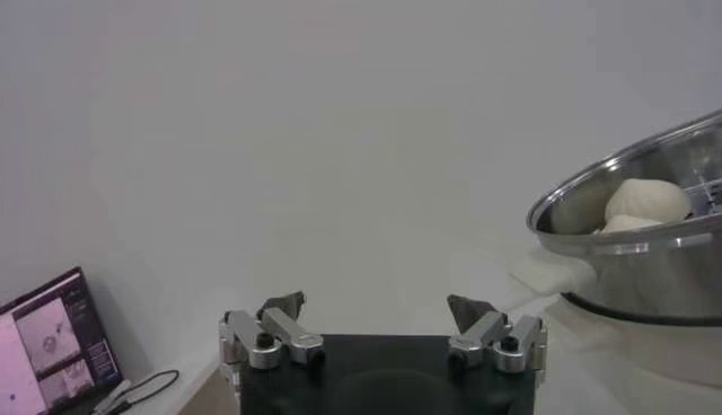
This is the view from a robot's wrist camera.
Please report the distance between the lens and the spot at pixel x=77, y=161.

29.1in

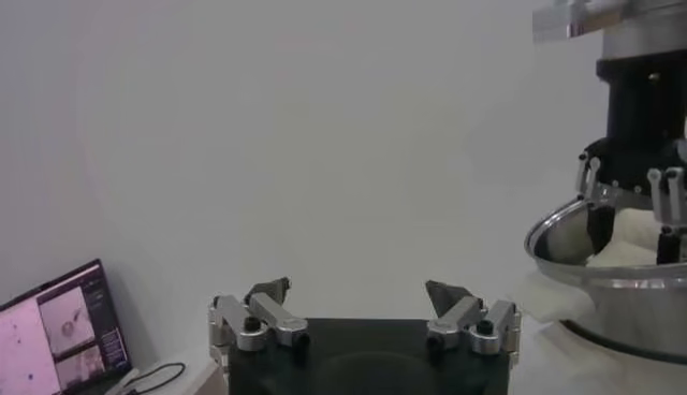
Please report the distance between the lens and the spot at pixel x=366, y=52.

26.9in

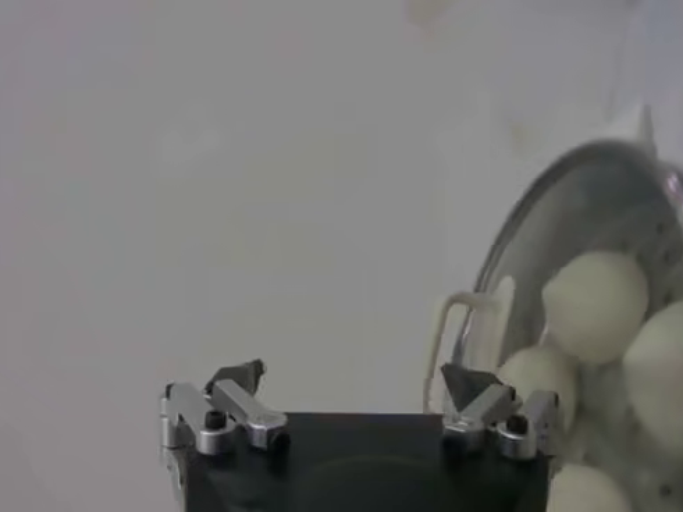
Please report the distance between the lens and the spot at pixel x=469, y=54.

27.8in

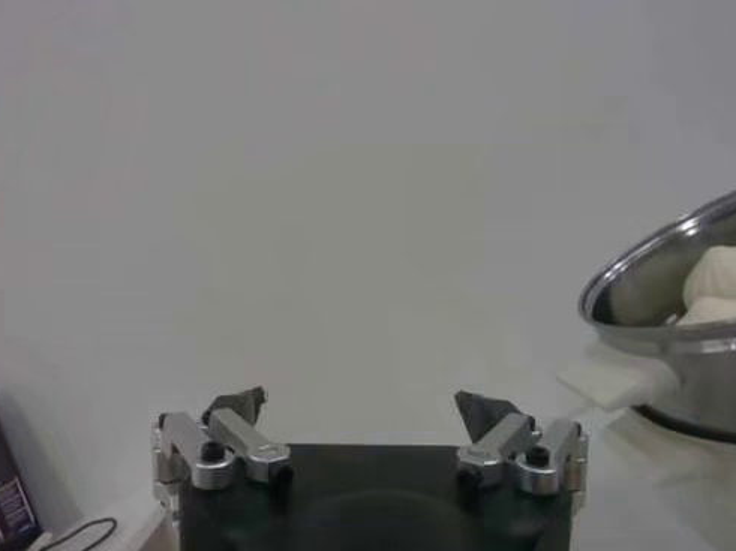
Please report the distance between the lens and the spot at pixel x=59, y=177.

27.8in

